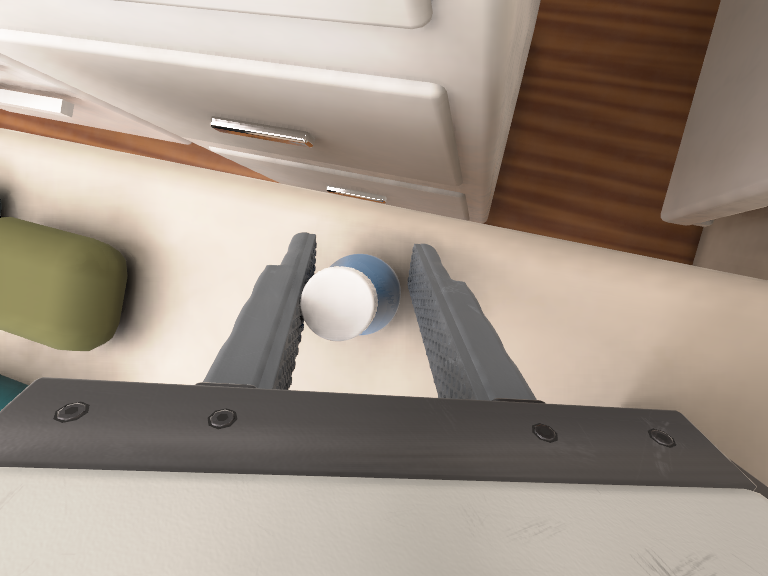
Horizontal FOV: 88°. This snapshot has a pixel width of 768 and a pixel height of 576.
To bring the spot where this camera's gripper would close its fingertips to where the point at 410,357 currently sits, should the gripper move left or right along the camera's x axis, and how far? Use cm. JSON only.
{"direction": "right", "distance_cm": 2.6}

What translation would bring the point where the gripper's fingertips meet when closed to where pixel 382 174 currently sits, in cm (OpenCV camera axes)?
(0.8, -17.9, 47.5)

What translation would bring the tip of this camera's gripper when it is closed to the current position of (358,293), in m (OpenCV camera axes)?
(0.002, 0.016, -0.072)

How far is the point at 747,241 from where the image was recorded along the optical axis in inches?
29.88

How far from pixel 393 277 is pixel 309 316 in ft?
0.226

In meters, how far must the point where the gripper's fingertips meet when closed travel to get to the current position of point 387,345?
0.058

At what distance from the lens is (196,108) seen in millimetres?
493

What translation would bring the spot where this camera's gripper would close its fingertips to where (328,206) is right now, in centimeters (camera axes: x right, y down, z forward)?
(-2.3, -3.6, 3.8)

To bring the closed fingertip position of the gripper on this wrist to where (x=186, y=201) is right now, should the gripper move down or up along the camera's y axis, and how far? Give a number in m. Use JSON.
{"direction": "up", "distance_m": 0.043}

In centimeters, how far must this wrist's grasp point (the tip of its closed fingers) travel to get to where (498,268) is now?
7.5

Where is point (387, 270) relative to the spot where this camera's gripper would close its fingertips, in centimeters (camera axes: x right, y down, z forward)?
(1.2, 0.6, -1.3)

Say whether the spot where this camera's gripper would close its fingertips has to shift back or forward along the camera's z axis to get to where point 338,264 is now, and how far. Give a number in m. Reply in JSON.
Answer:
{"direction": "back", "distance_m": 0.024}

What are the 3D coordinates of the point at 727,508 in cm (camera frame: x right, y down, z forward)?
(5.5, 3.5, 6.4)

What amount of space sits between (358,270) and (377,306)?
1.6 centimetres

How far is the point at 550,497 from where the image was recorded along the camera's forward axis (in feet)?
0.202

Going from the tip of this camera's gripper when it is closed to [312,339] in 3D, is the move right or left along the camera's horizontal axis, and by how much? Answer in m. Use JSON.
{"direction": "left", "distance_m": 0.034}

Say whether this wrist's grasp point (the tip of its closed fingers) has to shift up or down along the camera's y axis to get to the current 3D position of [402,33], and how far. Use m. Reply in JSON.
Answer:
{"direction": "up", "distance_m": 0.138}

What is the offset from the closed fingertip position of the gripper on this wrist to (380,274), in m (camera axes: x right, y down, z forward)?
(0.009, 0.008, -0.027)

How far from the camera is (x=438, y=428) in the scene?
73 millimetres
